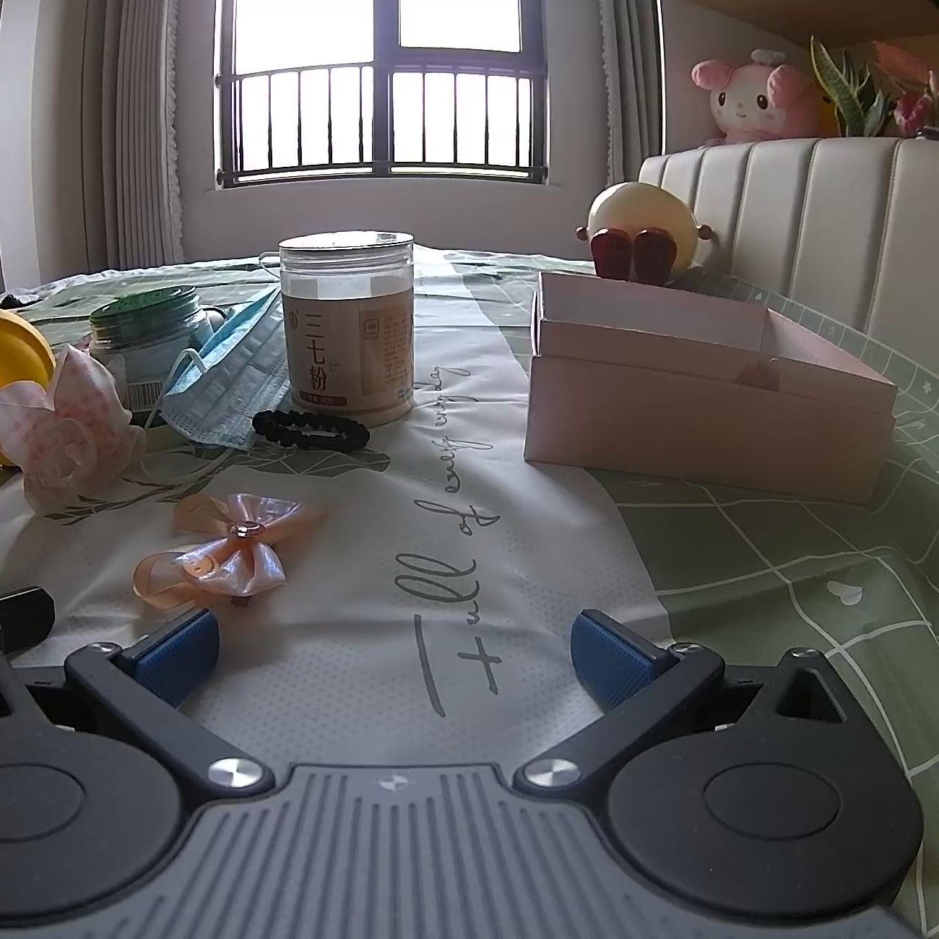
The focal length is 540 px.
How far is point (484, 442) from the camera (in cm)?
26.5
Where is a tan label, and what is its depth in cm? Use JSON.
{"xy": [347, 333], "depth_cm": 26.4}
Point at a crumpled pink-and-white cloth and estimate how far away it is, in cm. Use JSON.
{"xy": [61, 440], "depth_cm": 19.6}
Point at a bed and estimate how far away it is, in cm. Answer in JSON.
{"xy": [747, 548], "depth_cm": 17.2}
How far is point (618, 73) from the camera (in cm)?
148.3
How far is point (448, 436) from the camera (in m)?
0.268
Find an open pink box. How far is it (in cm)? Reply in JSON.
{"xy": [705, 404], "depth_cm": 20.9}
